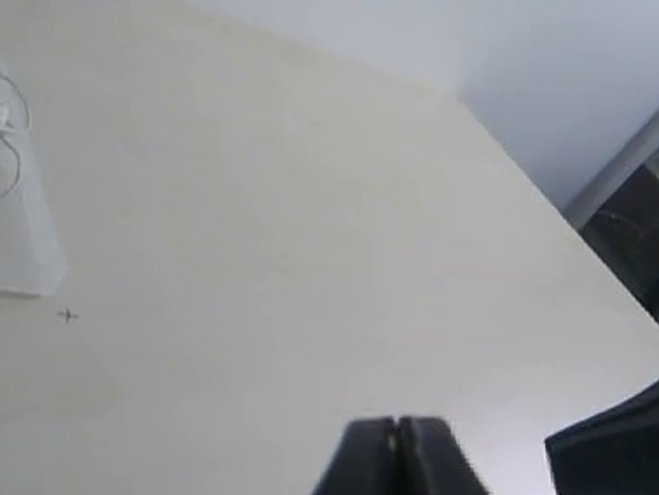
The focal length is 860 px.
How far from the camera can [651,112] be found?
150.1 cm

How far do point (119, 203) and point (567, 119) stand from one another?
3.295ft

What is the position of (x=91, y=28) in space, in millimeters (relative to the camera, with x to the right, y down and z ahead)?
(-178, -165, 668)

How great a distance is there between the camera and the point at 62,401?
15.27 inches

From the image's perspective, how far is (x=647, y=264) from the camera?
139.50 inches

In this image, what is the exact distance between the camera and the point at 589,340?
0.80 meters

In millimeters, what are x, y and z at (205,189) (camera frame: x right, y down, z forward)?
(-84, -39, 590)

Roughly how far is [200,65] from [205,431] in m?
0.40

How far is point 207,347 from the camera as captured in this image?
0.47 m

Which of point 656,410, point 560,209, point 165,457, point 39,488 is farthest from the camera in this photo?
point 560,209

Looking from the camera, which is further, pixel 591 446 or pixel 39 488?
pixel 39 488

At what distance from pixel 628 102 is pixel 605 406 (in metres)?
0.86

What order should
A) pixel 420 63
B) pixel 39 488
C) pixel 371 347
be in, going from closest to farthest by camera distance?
pixel 39 488
pixel 371 347
pixel 420 63

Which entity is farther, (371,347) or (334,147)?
(334,147)

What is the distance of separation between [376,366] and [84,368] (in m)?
0.20

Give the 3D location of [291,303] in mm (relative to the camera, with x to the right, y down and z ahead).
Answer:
(-24, 36, 549)

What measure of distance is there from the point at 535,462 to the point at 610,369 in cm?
23.3

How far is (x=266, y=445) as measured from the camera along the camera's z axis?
0.44 m

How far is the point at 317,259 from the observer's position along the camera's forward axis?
60.9 centimetres

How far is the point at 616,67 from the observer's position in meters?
1.31

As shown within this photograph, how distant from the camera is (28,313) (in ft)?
1.36

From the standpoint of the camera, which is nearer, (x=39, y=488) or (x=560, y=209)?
(x=39, y=488)

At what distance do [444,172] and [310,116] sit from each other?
7.18 inches
